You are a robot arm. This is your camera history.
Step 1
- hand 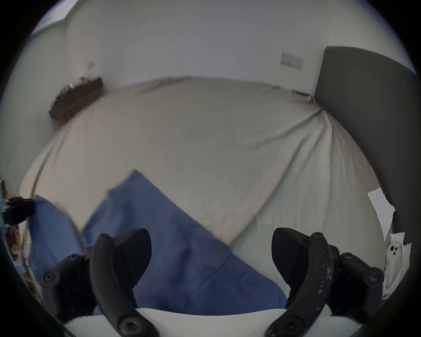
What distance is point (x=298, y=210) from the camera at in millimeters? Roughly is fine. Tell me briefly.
Close to 174mm.
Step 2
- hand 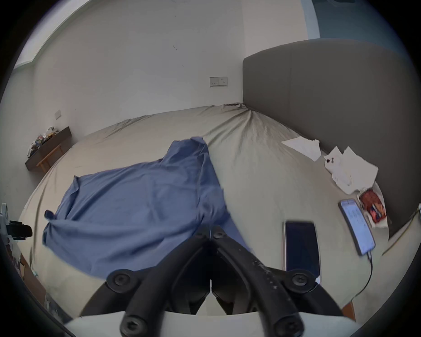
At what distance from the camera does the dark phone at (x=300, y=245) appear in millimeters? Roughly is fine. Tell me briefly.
165mm from the camera.
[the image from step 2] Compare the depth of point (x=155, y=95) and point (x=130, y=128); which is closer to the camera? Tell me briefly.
The closer one is point (x=130, y=128).
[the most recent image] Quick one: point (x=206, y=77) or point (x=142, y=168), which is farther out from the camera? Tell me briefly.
It would be point (x=206, y=77).
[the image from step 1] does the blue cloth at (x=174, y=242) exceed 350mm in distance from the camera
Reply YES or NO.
NO
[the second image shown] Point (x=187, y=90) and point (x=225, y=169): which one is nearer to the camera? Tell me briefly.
Point (x=225, y=169) sits closer.
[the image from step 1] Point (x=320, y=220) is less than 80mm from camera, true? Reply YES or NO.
NO
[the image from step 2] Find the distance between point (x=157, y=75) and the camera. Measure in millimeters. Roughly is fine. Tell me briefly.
I'd estimate 962mm.
